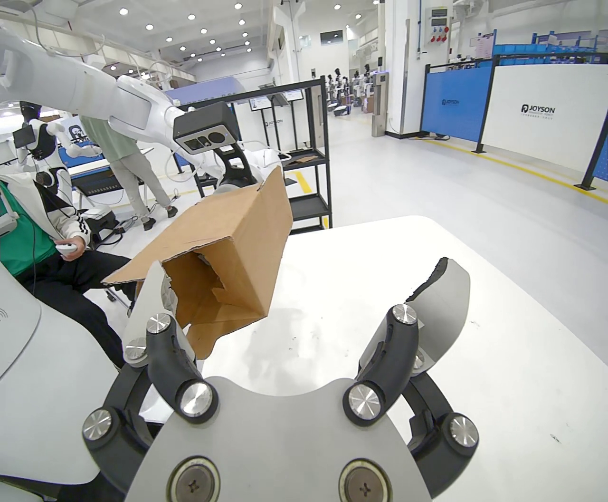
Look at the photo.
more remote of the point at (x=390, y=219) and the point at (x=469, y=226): the point at (x=469, y=226)
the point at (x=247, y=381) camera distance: 0.36 metres
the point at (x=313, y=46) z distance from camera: 4.74 metres
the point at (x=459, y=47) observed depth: 3.36 metres
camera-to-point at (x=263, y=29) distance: 4.69 metres
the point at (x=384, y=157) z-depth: 3.42 metres
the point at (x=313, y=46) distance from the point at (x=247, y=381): 6.53 metres
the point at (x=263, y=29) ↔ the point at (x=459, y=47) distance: 3.95 metres
